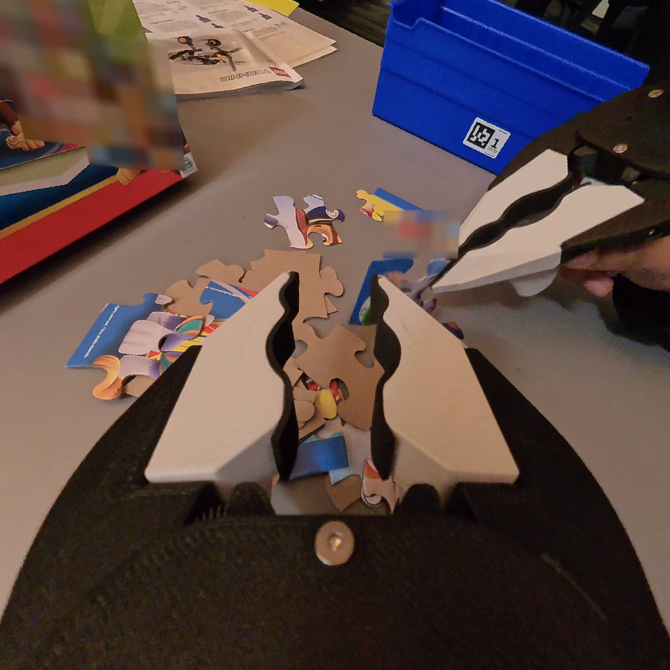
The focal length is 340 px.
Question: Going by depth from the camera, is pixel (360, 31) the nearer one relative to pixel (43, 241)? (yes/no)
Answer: No

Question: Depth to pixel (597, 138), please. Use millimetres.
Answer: About 170 millimeters from the camera.

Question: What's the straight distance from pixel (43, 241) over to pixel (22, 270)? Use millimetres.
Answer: That's roughly 20 millimeters.

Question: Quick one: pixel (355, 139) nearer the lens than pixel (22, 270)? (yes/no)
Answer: No

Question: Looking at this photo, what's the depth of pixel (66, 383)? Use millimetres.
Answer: Approximately 177 millimeters.

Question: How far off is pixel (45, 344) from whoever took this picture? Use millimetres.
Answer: Looks like 184 millimeters.

